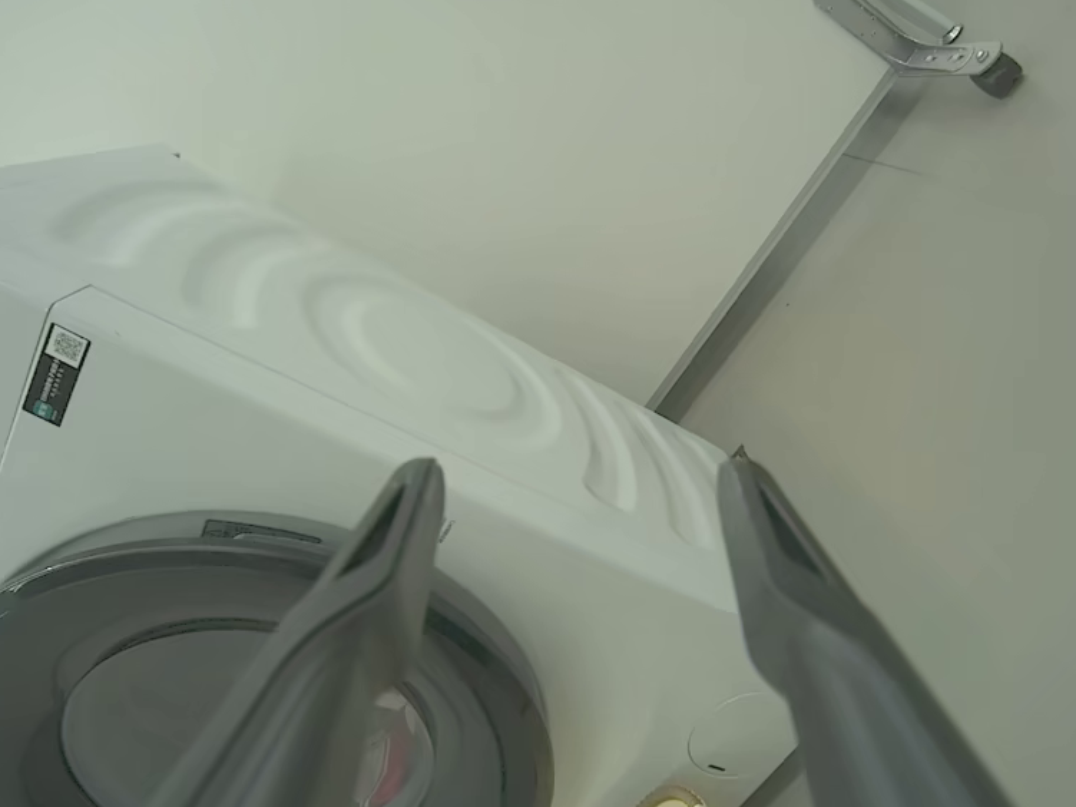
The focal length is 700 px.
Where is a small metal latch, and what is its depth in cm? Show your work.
Location: (977, 60)
Edge pixels: (820, 9), (1015, 84)
Size in pixels = √((1015 − 820)² + (84 − 9)²) = 209 px
True size ≈ 25.8 cm
Depth = focal length × true size / size in pixels = 700 × 25.8 / 209 = 86.4 cm
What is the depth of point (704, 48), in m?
0.883
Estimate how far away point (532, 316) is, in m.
1.011
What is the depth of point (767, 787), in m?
0.676
